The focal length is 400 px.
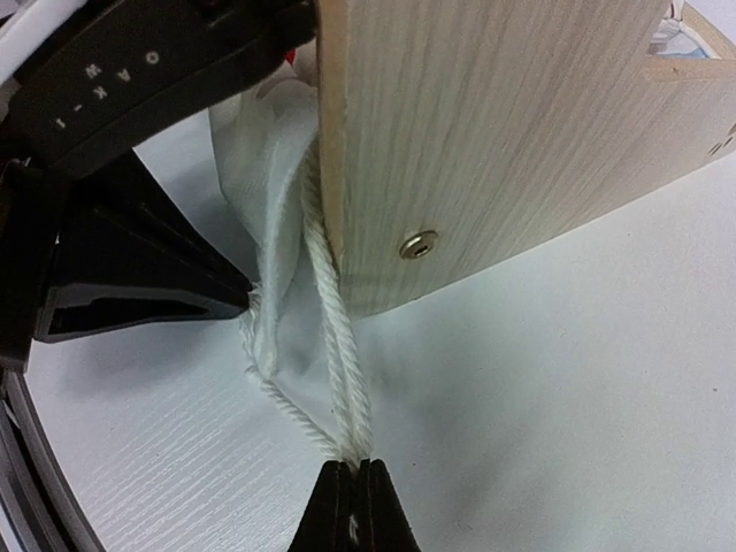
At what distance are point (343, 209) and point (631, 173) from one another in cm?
15.1

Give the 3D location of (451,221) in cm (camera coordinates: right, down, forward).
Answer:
(2.5, -1.5, 10.5)

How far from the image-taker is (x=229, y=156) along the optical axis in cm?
11.8

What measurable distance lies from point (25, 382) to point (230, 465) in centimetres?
11.0

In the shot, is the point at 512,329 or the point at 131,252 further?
the point at 512,329

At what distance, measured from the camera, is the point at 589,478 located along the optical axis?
11.9cm

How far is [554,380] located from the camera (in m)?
0.14

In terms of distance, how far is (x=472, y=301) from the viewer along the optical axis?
156mm

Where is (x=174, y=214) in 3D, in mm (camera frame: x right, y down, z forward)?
(-59, -20, 115)

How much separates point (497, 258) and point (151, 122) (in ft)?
0.46

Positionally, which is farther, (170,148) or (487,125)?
(170,148)

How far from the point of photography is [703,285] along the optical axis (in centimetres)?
16.1

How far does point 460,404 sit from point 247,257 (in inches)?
4.17

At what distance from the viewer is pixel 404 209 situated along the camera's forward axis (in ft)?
0.29

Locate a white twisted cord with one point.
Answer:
(334,334)

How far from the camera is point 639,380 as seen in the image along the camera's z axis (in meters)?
0.14

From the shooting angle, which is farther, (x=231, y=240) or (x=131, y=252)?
(x=231, y=240)

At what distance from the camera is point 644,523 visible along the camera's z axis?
107 mm
